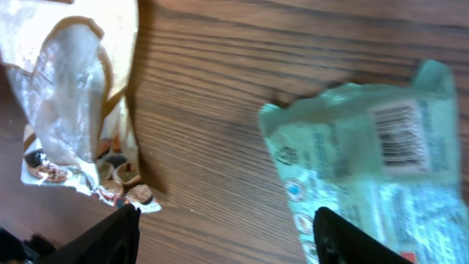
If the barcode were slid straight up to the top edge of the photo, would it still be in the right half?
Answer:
yes
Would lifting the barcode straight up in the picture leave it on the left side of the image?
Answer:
no
